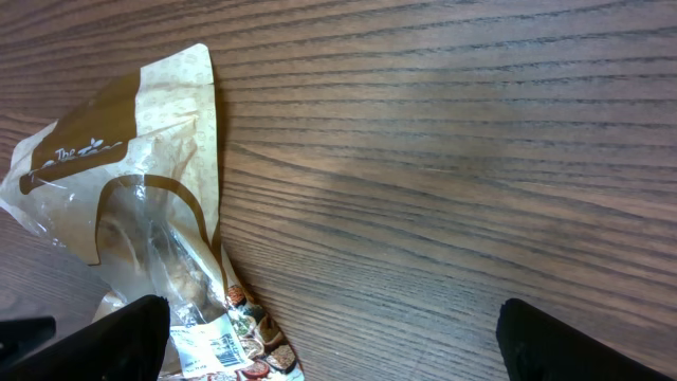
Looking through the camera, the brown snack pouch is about 177 mm away.
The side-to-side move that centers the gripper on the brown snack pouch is 118 mm left.
